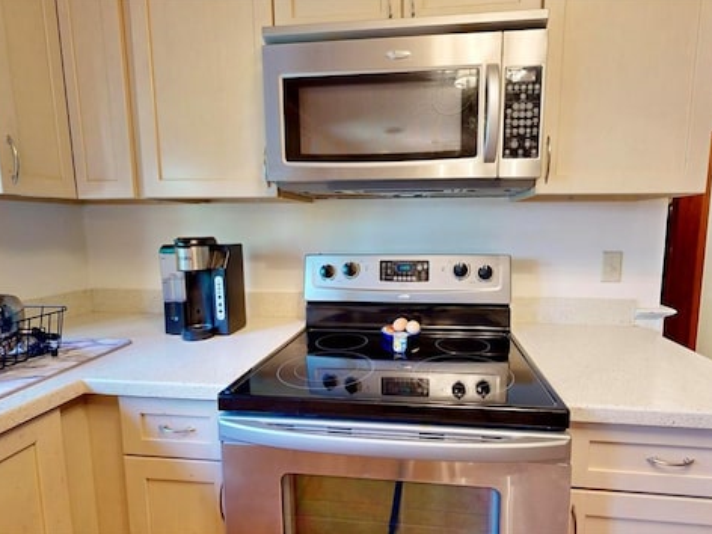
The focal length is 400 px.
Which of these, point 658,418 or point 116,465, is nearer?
point 658,418

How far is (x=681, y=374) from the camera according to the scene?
36.6 inches

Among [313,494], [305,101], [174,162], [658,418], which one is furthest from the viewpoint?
[174,162]

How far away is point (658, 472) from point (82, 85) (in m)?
1.91

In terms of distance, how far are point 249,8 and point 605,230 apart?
139 centimetres

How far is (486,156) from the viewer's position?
103 cm

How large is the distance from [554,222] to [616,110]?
449 mm

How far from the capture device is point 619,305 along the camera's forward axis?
138cm

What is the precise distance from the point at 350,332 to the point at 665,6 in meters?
1.33

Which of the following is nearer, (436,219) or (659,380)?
(659,380)

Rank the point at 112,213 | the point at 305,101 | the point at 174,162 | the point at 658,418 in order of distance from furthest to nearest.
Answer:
the point at 112,213, the point at 174,162, the point at 305,101, the point at 658,418

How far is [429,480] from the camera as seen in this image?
824 millimetres

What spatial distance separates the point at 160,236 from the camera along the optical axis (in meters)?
1.75

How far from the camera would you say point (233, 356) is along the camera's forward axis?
3.89 feet

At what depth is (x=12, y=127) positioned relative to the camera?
122 cm

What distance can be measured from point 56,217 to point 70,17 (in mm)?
742

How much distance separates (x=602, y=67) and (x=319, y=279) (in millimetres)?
1080

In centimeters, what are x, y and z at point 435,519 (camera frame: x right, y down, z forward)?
(18, 56, 88)

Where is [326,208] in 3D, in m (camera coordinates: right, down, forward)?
(-0.11, -0.23, 1.57)

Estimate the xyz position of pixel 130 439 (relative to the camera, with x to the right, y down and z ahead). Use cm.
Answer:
(-56, 43, 107)

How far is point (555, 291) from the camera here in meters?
1.44

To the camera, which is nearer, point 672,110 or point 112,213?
point 672,110

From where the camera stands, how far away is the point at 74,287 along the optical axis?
178cm
